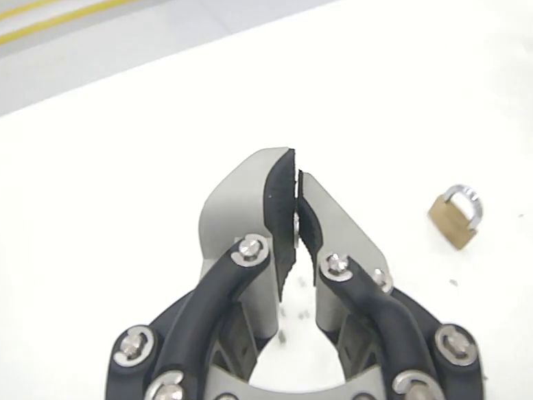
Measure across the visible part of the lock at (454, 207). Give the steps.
True span ≈ 4.3 cm
Edges: (443, 193), (475, 234)
Span in pixels = √((475 − 443)² + (234 − 193)²) = 52 px
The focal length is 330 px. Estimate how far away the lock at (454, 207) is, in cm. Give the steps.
Distance from the camera = focal length × true span ÷ span in pixels = 330 × 4.3 ÷ 52 = 27.3 cm
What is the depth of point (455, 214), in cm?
28.2
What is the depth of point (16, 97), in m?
1.333
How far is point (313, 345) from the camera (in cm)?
24.8
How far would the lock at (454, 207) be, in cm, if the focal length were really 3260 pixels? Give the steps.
Distance from the camera = focal length × true span ÷ span in pixels = 3260 × 4.3 ÷ 52 = 269.6 cm
